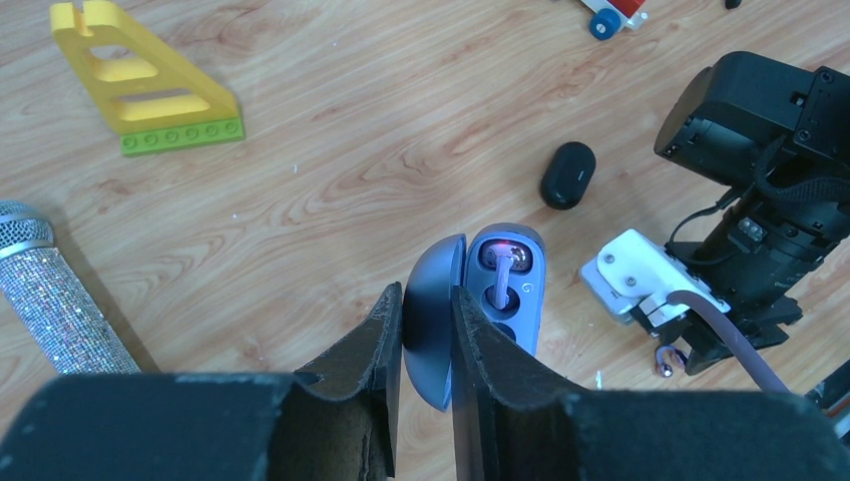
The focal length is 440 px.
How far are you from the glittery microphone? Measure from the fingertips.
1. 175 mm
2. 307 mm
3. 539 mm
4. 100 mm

2

